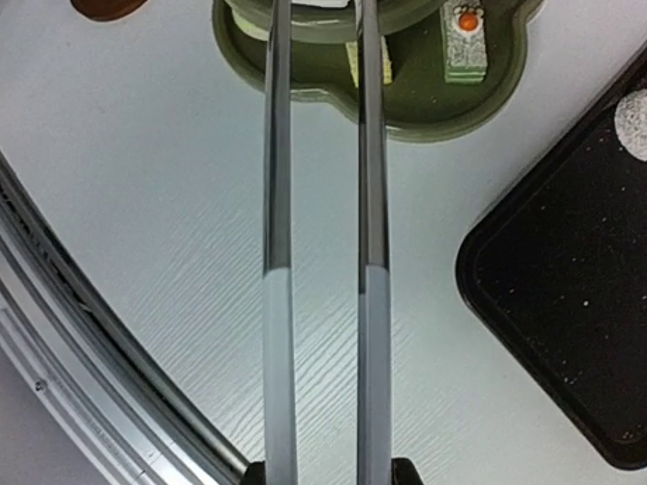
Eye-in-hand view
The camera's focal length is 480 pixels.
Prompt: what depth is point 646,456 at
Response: 0.29 m

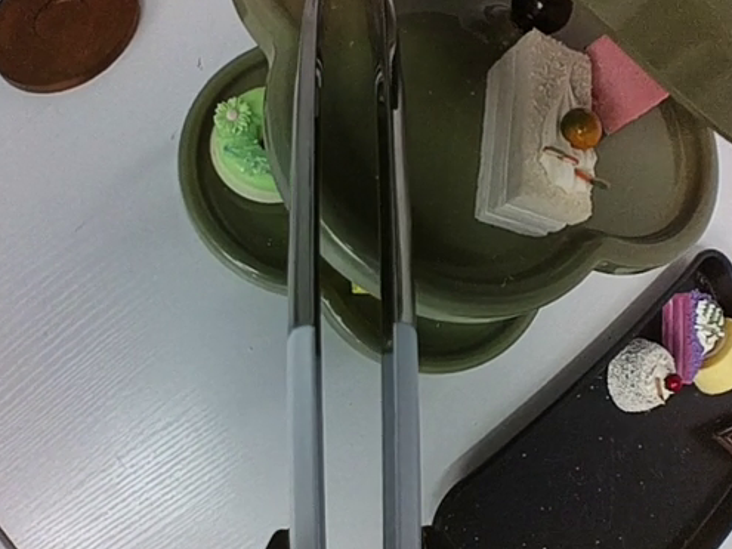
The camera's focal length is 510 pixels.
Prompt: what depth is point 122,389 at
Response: 0.26 m

